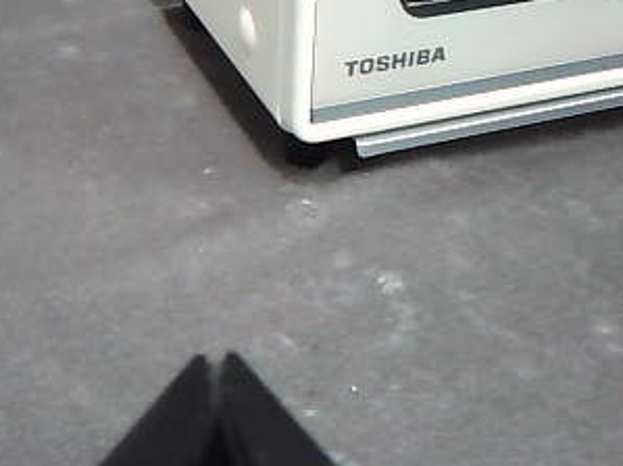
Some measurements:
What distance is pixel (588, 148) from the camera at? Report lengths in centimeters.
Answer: 41.3
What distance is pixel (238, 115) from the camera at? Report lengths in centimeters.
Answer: 42.4
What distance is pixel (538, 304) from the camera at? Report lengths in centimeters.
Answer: 33.1
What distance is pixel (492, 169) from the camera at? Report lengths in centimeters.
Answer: 39.7
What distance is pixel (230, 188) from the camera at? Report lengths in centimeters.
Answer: 37.7
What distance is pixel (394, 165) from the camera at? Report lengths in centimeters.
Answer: 39.5
